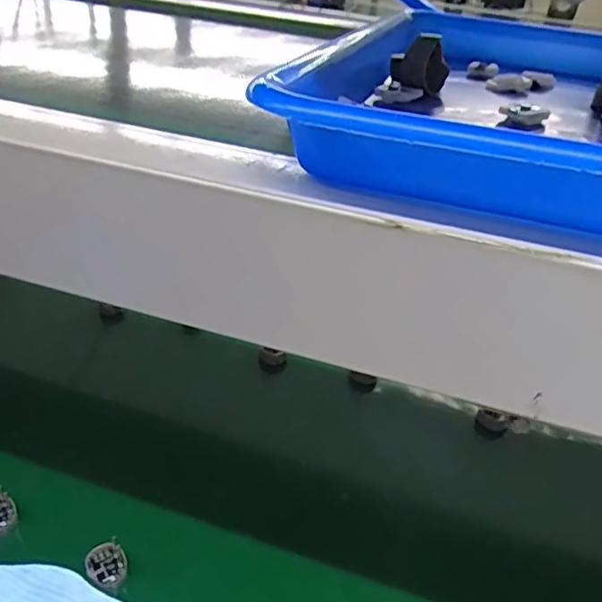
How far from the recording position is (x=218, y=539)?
425mm

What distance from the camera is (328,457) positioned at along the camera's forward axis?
1040mm

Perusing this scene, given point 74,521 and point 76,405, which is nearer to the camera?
point 74,521

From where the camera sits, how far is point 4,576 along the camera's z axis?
34.1 centimetres

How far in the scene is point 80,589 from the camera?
0.346 m

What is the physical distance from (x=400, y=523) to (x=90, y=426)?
59.4 centimetres

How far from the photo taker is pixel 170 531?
17.02 inches

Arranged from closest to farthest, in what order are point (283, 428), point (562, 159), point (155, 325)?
point (562, 159) → point (155, 325) → point (283, 428)

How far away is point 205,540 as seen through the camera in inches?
16.72

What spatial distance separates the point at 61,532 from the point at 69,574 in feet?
0.259

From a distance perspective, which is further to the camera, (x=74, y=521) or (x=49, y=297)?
(x=49, y=297)

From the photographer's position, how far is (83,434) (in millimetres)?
1090

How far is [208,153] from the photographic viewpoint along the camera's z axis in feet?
0.723

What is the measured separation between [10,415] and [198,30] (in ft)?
2.392

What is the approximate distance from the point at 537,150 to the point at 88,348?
898mm

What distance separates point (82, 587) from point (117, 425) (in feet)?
2.571

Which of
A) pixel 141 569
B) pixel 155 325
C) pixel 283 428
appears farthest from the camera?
pixel 283 428

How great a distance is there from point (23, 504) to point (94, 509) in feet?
0.169

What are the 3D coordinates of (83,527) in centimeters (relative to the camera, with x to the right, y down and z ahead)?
(-16.5, 17.2, 43.1)

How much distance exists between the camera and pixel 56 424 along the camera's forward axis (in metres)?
1.049

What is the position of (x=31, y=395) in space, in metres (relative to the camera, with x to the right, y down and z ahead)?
(-0.466, 0.164, 0.988)

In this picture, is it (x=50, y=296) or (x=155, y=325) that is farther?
(x=155, y=325)

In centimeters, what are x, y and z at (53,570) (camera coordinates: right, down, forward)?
(-15.6, 17.0, 35.7)
